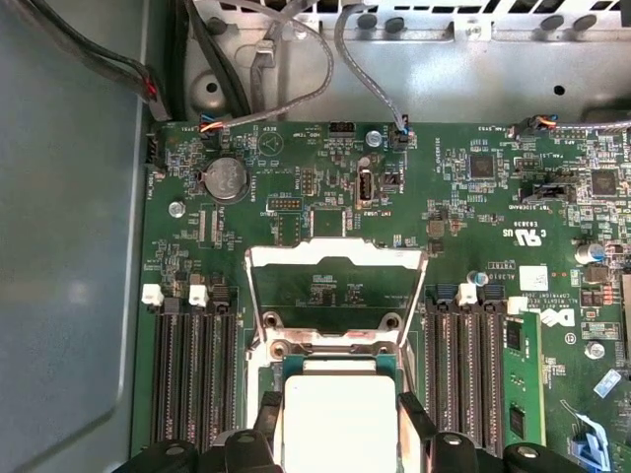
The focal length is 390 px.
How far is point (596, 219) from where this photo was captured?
18.3 cm

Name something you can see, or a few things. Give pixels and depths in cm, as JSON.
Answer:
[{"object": "green board", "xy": [473, 217], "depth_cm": 18.5}, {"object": "cpu cover", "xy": [334, 253], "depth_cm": 13.0}]

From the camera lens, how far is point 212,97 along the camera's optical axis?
20.8 cm

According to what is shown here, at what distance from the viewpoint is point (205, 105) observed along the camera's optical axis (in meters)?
0.21

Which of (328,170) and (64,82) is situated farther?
(328,170)

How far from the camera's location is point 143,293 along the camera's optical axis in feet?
0.54

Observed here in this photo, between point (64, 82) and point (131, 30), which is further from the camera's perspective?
point (131, 30)

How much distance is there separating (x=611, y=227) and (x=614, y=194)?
16 mm

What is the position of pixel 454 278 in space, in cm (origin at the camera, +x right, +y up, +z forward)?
(6.5, -1.7, 18.2)

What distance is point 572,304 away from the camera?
0.589ft

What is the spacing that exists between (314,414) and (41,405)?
0.297 feet

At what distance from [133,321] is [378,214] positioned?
0.410ft

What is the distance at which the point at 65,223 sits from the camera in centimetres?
13.5

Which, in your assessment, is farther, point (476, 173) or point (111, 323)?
point (476, 173)

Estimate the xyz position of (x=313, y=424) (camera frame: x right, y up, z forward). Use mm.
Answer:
(-1, -68, 145)

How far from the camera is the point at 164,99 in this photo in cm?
18.7

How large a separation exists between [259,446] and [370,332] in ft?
0.27

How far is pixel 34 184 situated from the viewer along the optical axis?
0.12 m
